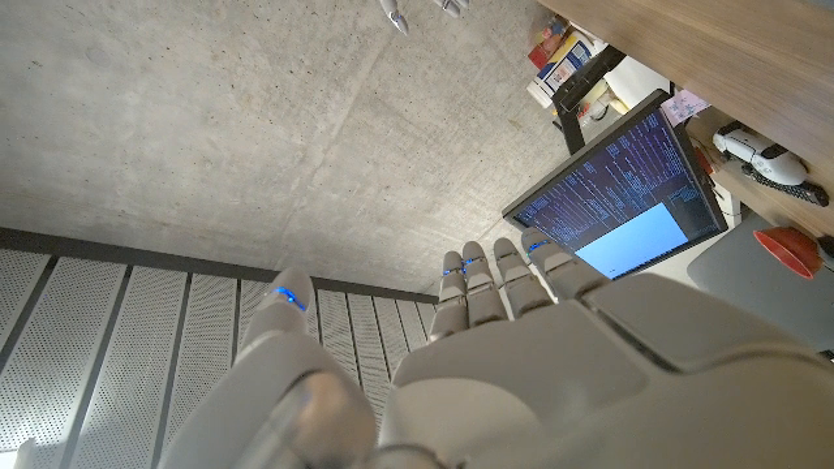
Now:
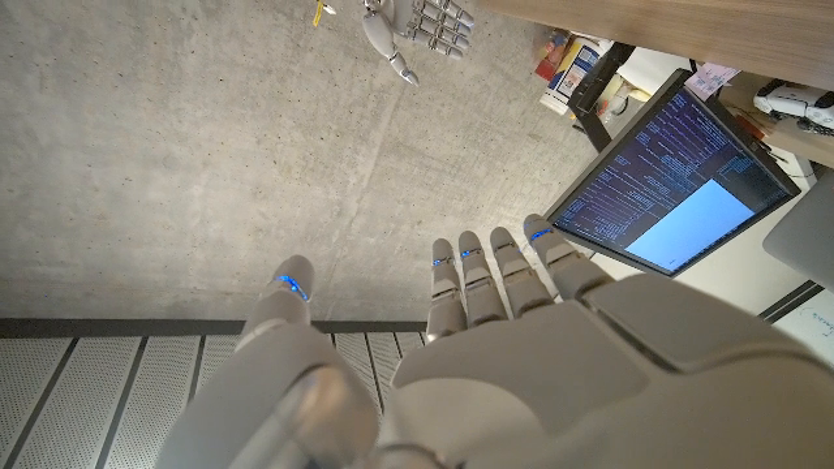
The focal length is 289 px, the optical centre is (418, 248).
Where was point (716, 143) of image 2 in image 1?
[673, 170]
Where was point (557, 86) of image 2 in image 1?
[545, 77]
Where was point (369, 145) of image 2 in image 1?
[344, 92]
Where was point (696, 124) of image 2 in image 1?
[661, 147]
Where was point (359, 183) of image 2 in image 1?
[328, 131]
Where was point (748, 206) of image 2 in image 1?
[685, 233]
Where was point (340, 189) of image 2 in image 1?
[306, 134]
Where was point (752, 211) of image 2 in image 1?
[687, 238]
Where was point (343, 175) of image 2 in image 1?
[311, 119]
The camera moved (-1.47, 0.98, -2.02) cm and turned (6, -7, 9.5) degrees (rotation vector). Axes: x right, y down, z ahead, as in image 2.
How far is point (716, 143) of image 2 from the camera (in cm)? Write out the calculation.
Same point in image 1: (673, 170)
Lens distortion: small, but non-square pixels can throw off triangulation
Depth ~ 63.0 cm
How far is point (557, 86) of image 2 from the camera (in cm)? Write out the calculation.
Same point in image 1: (545, 77)
Lens distortion: small, but non-square pixels can throw off triangulation
Depth ~ 102.5 cm
